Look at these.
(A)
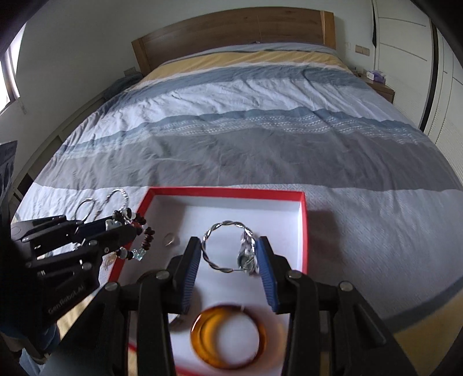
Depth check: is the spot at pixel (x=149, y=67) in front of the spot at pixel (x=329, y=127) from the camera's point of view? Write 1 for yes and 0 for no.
0
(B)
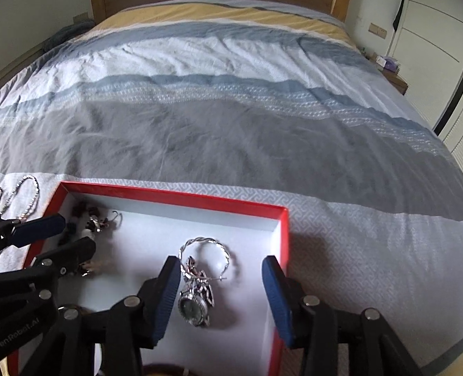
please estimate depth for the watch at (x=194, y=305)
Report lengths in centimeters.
13.1
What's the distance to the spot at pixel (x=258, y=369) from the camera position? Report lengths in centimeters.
10.9
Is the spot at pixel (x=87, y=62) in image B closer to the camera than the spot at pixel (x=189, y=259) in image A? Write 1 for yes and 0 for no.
0
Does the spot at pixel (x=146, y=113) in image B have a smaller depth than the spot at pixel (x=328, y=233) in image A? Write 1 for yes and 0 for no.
0
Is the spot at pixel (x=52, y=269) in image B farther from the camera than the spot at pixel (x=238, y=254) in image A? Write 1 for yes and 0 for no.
0
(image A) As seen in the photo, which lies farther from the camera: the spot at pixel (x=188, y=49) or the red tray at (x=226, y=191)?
spot at pixel (x=188, y=49)
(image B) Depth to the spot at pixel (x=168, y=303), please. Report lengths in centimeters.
8.4
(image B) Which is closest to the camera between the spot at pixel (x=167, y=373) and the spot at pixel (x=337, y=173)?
spot at pixel (x=167, y=373)
